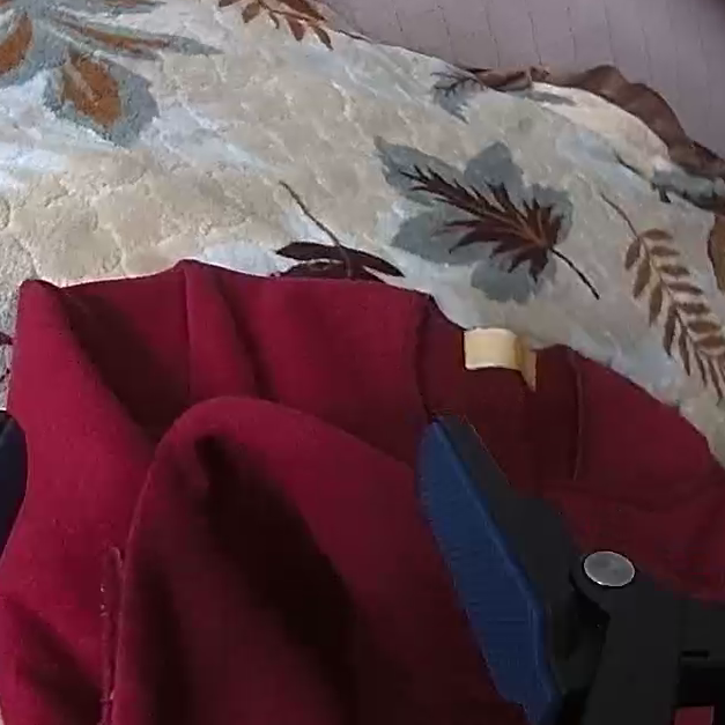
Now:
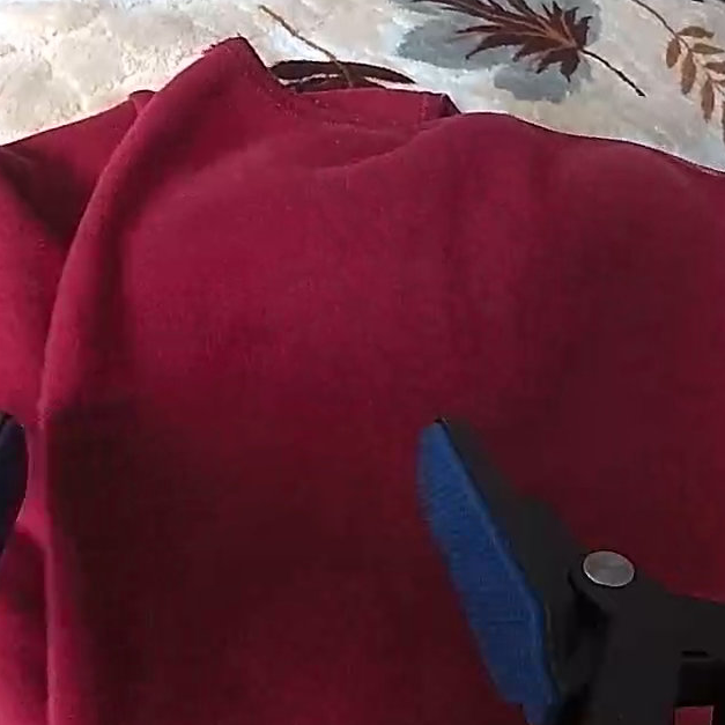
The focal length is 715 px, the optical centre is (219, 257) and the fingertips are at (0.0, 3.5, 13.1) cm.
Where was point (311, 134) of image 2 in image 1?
[321, 334]
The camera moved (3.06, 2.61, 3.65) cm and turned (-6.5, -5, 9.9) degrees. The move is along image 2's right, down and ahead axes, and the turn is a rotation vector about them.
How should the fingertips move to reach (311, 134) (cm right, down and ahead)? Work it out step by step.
In image 1: (321, 334)
Lens distortion: small
Corrected for the turn = (321, 334) rotated by (6.5, 5, -9.9) degrees = (390, 229)
Parallax in y = 229 − 134 = 95 px
Pixels from centre = 229 − 257 = -28 px
Depth = (focal length × move down − pixels from centre × move ahead) / parallax = (715 × 2.61 − (-28) × 3.65) / 95 = (1866.15 − (-102.2)) / 95 = 1968.35 / 95 = 20.7 cm
Right of the camera = (x − centre x) × depth / focal length = (311 − 219) × 20.7 / 715 = 2.7 cm
Down from the camera = (y − centre y) × depth / focal length = (134 − 257) × 20.7 / 715 = -3.6 cm
Offset = (right, down, depth) − fingertips = (2.7, -3.6, 20.7) − (0.0, 3.5, 13.1) = (2.7, -7.1, 7.6) cm
Between the fingers? no
